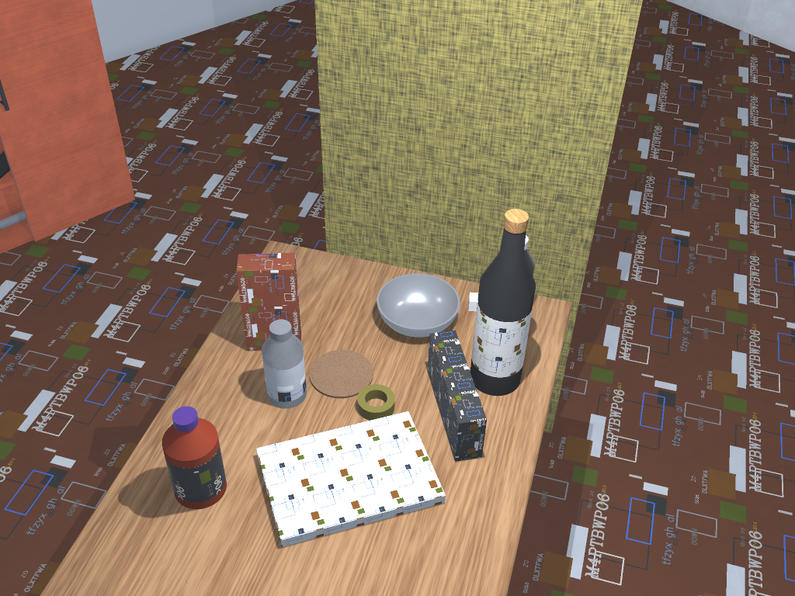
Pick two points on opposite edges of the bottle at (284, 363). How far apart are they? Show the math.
Real size ≈ 5.5 cm
Edge pixels: (263, 365), (304, 362)
Size in the image = √((304 - 263)² + (365 - 362)²) = 41 px
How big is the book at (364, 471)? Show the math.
Real size ≈ 21.7 cm
Edge pixels: (269, 497), (427, 455)
Size in the image = √((427 - 269)² + (497 - 455)²) = 163 px
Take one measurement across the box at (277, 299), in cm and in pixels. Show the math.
Real size ≈ 8.3 cm
Edge pixels: (241, 303), (298, 298)
Size in the image = √((298 - 241)² + (303 - 298)²) = 57 px
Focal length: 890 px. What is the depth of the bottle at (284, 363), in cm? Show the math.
Depth = focal length · real size / size in the image = 890 · 5.5 / 41 = 119.4 cm
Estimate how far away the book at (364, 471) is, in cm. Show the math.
Depth = focal length · real size / size in the image = 890 · 21.7 / 163 = 118.5 cm
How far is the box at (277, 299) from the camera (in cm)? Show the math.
Depth = focal length · real size / size in the image = 890 · 8.3 / 57 = 129.6 cm
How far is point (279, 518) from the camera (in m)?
1.126
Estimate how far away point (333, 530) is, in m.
1.127
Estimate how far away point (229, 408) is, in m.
1.280
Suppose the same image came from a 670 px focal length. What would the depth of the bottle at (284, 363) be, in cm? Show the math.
Depth = focal length · real size / size in the image = 670 · 5.5 / 41 = 89.9 cm
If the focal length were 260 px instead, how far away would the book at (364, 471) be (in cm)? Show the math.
Depth = focal length · real size / size in the image = 260 · 21.7 / 163 = 34.6 cm
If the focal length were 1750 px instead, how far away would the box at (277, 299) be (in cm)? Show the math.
Depth = focal length · real size / size in the image = 1750 · 8.3 / 57 = 254.8 cm
